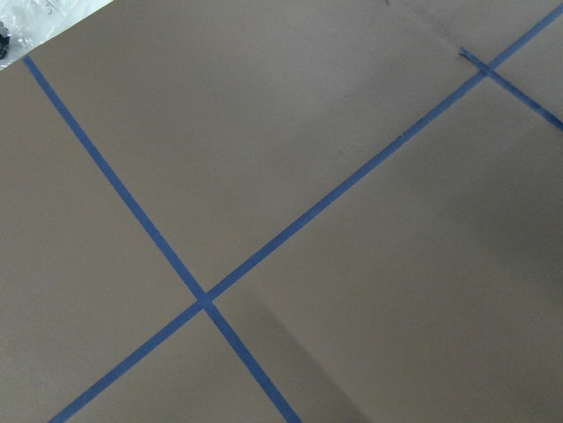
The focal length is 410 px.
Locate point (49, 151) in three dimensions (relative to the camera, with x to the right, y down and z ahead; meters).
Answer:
(-0.265, -0.072, 0.467)

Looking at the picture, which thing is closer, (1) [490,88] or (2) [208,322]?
(2) [208,322]

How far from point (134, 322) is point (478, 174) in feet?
1.229

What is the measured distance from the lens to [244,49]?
1.642ft

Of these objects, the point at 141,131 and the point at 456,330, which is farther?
the point at 141,131

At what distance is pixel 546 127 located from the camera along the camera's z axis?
0.438 meters

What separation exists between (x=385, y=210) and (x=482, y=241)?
0.097 m

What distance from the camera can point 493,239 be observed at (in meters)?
0.399

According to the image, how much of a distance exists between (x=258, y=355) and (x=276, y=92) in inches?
11.35

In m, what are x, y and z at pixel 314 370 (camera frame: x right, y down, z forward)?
(0.029, 0.140, 0.367)

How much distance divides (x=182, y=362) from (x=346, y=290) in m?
0.166

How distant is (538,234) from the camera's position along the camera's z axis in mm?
398

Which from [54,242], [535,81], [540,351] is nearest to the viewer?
[540,351]

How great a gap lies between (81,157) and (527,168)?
48.2cm

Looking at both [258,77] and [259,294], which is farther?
[258,77]

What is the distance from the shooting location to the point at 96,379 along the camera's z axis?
37.5 cm

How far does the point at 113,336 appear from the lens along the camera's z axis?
0.388m

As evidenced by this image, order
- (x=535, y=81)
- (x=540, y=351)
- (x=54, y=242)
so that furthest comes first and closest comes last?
(x=535, y=81) → (x=54, y=242) → (x=540, y=351)

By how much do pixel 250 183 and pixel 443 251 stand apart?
0.206 m

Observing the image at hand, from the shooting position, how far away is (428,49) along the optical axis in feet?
1.586

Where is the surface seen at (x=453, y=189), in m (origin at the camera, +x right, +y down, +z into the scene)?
(0.176, -0.026, 0.420)

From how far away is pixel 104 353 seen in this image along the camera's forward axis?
383mm

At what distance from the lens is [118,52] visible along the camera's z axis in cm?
51.2
